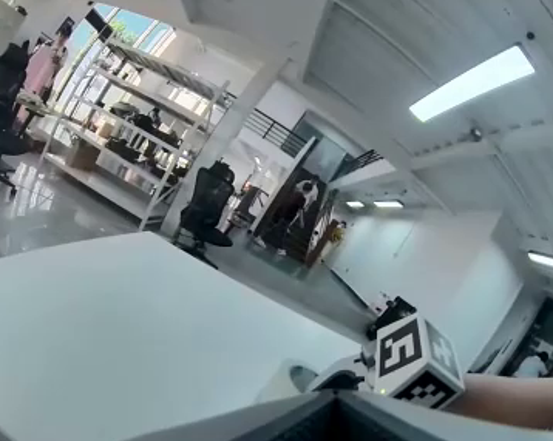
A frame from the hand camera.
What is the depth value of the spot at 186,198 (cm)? Roughly 305.3 centimetres.
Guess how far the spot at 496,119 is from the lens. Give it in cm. It's 153.9 centimetres away.
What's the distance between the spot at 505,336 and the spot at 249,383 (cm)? I get 471.2 centimetres.
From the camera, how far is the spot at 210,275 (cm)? About 62.8 centimetres from the camera.
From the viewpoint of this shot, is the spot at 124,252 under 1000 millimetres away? yep
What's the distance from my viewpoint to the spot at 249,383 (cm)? Its depth is about 30.7 centimetres.
